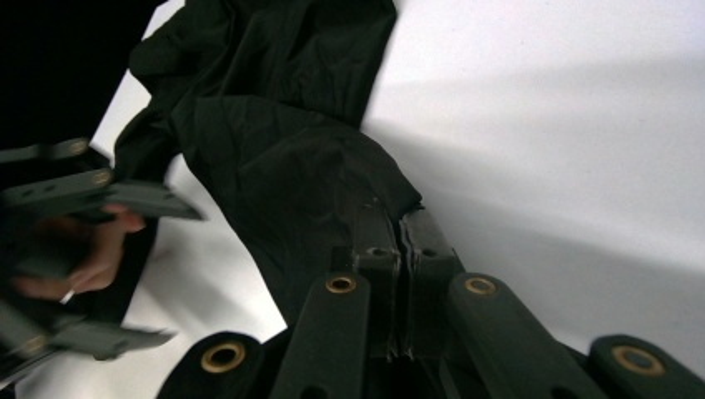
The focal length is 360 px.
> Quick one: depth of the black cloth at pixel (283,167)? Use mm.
about 168 millimeters
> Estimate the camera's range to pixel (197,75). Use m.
about 0.31 meters
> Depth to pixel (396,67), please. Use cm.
about 17 centimeters
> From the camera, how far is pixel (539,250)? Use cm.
about 10 centimeters
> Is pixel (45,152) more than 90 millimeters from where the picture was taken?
yes
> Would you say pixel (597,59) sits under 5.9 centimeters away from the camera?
no
